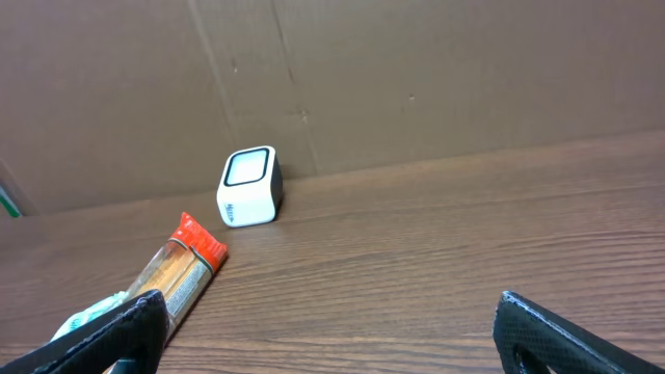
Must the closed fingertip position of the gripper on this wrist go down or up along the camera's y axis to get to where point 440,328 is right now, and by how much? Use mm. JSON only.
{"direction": "down", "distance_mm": 90}

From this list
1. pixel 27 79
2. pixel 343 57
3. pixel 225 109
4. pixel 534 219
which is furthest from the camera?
pixel 27 79

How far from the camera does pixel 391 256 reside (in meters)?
0.395

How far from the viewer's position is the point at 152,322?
8.7 centimetres

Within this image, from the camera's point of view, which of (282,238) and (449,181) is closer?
(282,238)

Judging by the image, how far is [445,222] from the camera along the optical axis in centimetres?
43.0

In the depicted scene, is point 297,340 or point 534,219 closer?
point 297,340

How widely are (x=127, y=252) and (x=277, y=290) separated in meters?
0.315

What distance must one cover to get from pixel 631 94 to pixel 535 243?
0.350 metres

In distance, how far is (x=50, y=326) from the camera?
0.417 metres

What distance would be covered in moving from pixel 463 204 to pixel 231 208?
1.126ft

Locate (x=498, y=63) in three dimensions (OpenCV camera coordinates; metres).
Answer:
(0.266, -0.192, 0.527)

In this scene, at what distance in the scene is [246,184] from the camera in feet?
1.735

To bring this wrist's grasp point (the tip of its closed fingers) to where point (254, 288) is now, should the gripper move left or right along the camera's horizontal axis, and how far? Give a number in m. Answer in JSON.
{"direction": "left", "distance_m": 0.089}

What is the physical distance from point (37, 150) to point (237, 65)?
559 millimetres

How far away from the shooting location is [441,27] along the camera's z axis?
51.9cm

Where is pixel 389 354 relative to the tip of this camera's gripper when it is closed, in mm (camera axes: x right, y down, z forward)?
(50, 107, 187)

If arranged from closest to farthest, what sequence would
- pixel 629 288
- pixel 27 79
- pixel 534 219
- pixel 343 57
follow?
1. pixel 629 288
2. pixel 534 219
3. pixel 343 57
4. pixel 27 79

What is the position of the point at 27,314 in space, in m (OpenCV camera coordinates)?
(-0.410, 0.175, 0.454)

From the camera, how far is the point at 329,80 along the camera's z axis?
1.919 ft

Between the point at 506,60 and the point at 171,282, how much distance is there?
1.850 ft

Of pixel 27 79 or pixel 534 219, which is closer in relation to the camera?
pixel 534 219

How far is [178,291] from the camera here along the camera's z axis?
0.371 metres

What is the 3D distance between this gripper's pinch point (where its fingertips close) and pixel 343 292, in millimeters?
277

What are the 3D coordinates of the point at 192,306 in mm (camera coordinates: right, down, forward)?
(-159, 141, 391)

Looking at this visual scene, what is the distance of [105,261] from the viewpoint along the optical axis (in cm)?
53.8

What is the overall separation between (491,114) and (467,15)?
0.163 m
